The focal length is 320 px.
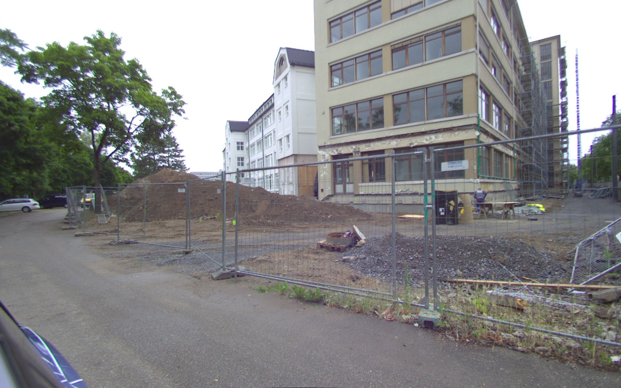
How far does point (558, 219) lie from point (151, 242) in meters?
17.5

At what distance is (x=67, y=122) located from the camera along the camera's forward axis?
19.0 metres

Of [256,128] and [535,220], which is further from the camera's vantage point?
[256,128]

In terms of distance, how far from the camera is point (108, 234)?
13.7m

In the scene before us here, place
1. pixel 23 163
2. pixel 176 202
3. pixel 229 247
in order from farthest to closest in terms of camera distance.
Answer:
pixel 23 163
pixel 176 202
pixel 229 247

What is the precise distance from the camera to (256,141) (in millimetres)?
71777

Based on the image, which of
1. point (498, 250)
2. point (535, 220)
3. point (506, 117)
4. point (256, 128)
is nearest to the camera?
point (498, 250)

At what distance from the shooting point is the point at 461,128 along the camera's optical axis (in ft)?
72.0

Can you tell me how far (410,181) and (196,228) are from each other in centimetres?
1628

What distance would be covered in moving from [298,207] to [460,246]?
11.8 metres

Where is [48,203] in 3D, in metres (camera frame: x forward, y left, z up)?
(45.82, 36.53, -1.40)

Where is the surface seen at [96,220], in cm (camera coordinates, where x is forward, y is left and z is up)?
(1877, 1217, -159)

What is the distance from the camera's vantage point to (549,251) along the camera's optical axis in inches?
276

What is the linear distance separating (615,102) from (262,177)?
54158 mm

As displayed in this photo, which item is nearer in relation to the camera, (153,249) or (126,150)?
(153,249)

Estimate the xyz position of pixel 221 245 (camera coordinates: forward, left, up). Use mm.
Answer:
(10751, 2796, -1694)

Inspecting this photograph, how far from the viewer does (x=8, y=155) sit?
24.9 meters

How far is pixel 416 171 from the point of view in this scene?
29.7 metres

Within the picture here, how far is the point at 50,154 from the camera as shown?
28.8 m

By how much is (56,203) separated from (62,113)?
104 feet

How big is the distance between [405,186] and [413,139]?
3.44 meters

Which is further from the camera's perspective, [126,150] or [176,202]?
[126,150]

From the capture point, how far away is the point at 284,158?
4394cm
